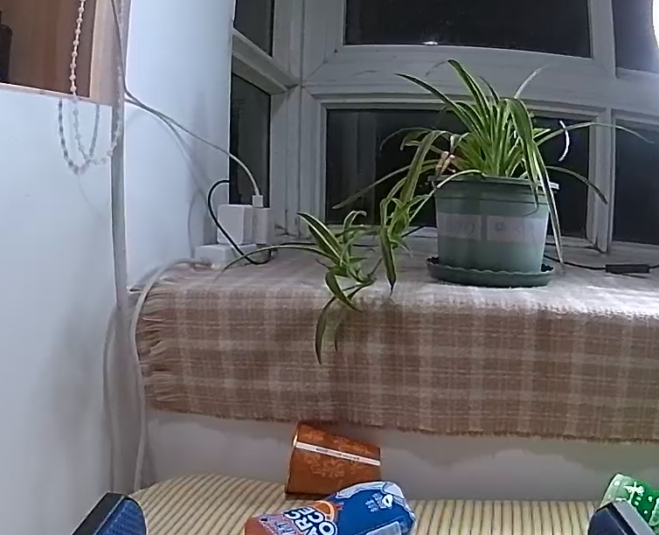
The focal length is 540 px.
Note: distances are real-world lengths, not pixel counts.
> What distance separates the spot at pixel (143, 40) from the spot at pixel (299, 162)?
About 26.9 in.
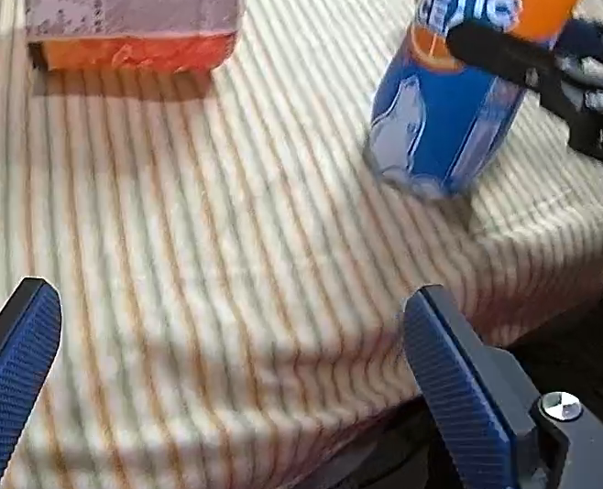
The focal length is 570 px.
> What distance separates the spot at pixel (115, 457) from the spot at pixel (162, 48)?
About 6.6 in.
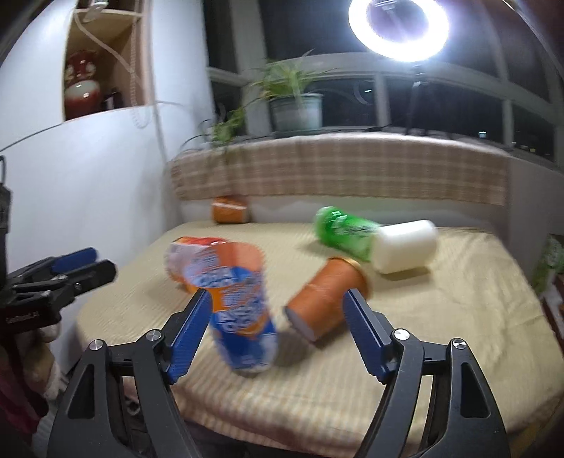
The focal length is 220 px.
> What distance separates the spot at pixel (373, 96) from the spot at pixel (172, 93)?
About 38.0 in.
